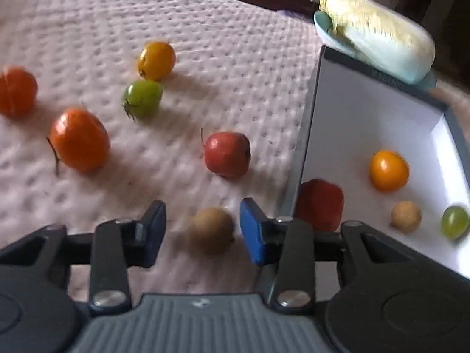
The red fruit seen at (227, 150) has a width of 3.0 cm.
The distance between the lens and the green grape seen at (456, 221) is 18.3 cm.
The small brown round fruit seen at (406, 215) lies at roughly 18.1 cm from the camera.
